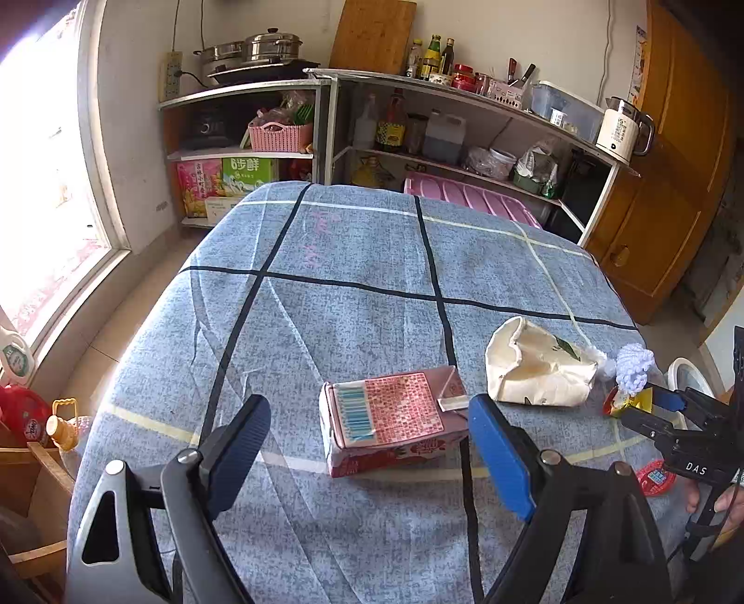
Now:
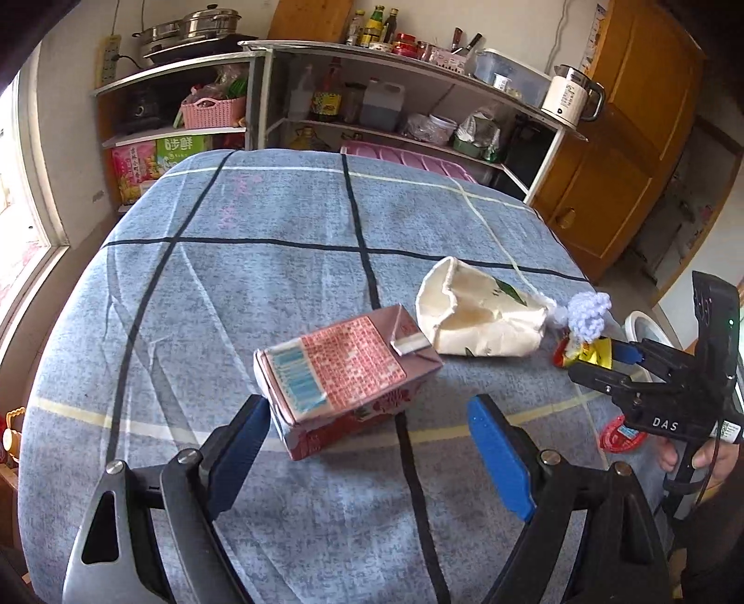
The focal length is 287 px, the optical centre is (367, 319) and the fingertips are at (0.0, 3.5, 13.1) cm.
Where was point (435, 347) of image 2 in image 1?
[499, 395]
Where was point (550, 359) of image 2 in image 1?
[599, 408]
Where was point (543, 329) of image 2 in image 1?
[592, 382]
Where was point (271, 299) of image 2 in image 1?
[359, 342]
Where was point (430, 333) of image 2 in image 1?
[496, 383]
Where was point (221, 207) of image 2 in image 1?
[304, 245]
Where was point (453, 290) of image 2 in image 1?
[518, 344]
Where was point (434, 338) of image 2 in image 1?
[499, 387]
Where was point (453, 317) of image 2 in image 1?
[517, 369]
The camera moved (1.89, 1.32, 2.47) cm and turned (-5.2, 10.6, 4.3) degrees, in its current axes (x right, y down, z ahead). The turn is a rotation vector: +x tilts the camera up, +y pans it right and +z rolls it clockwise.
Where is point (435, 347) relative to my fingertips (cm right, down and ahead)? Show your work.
In image 1: (499, 395)
Lens distortion: too large to triangulate
Depth by eye: about 17.7 cm
Right of the camera = (x - centre x) * depth / focal length = (435 - 367) * 17.7 / 287 = 4.2 cm
Down from the camera = (y - centre y) * depth / focal length = (347 - 319) * 17.7 / 287 = 1.7 cm
Offset = (right, down, depth) - fingertips = (4.2, 1.7, 17.7) - (0.0, 3.5, 13.1) = (4.2, -1.8, 4.6) cm
Between the fingers? no
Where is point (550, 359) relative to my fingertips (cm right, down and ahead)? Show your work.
In image 1: (599, 408)
Lens distortion: too large to triangulate
Depth by eye: about 20.1 cm
Right of the camera: about 15.1 cm
Down from the camera: about 3.3 cm
Offset = (right, down, depth) - fingertips = (15.1, 3.3, 20.1) - (0.0, 3.5, 13.1) = (15.1, -0.2, 7.0) cm
Between the fingers? no
